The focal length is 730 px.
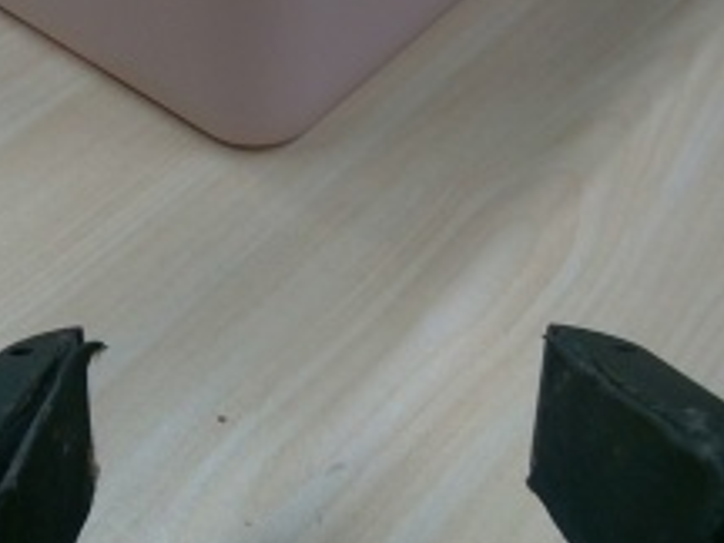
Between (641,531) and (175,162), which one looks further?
(175,162)

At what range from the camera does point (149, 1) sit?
181mm

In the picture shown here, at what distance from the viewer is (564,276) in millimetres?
189

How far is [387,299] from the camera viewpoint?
0.18m

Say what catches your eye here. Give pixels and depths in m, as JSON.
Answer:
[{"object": "box", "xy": [253, 21], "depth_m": 0.169}]

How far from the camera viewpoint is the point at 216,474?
0.483 feet

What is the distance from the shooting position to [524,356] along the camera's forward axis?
0.17 m

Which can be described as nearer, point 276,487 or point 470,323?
point 276,487

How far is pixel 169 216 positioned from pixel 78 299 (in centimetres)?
3.4

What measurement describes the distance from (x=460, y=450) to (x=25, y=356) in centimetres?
10.0

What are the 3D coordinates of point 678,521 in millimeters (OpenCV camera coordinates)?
(31, 25, 75)

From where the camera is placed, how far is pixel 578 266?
0.630ft

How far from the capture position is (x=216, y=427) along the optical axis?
15.4 centimetres

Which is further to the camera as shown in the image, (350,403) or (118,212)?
(118,212)

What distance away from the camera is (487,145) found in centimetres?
21.6

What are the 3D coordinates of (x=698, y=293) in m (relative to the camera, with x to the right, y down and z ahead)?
(0.081, 0.006, 0.190)

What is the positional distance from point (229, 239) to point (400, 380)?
0.06 metres

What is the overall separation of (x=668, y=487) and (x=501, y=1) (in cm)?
21.6
